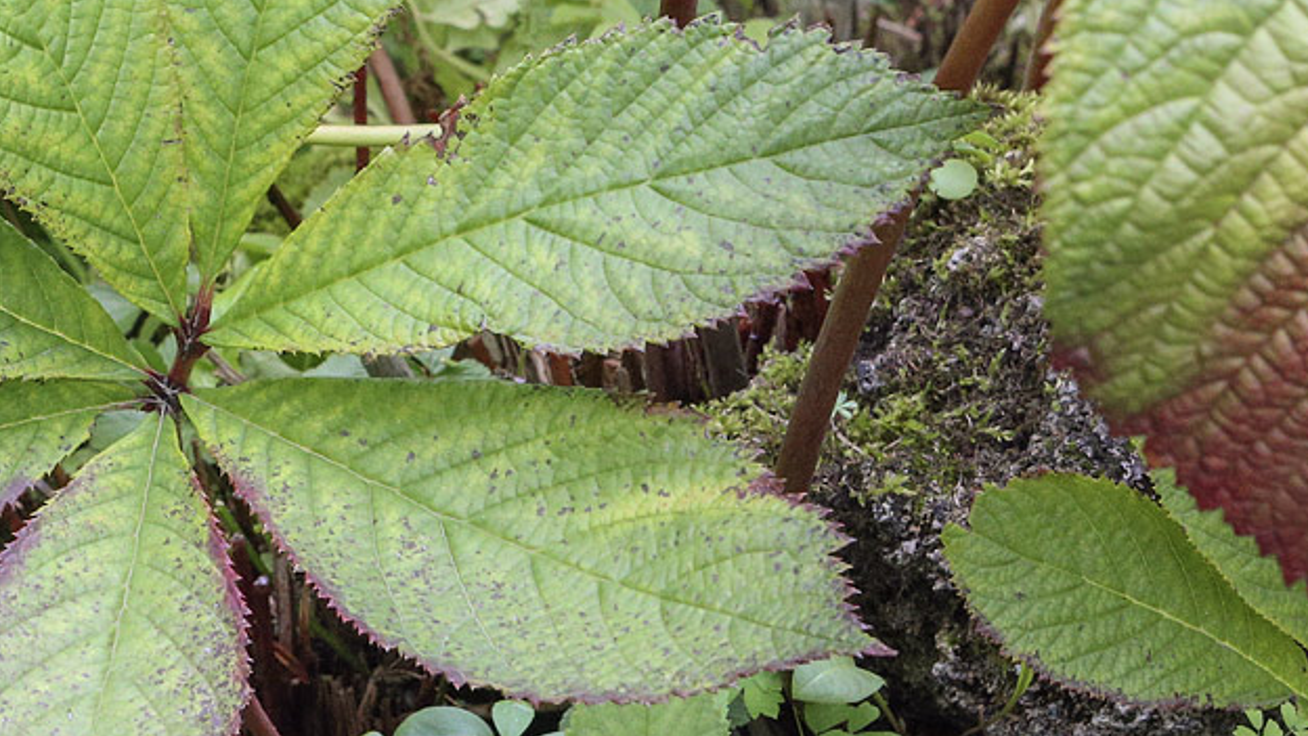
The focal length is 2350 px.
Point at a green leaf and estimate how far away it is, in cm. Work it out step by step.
Pixel: (602, 193)
Opposite edges: (221, 311), (967, 99)
Size in the image = sqrt((967 - 221)**2 + (311 - 99)**2) = 776 px
True size ~ 20.0 cm
Distance from the camera = focal length * true size / size in the image = 2350 * 20.0 / 776 = 60.6 cm
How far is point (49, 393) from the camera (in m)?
0.656
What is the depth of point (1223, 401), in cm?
47.1
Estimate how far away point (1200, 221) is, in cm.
46.1
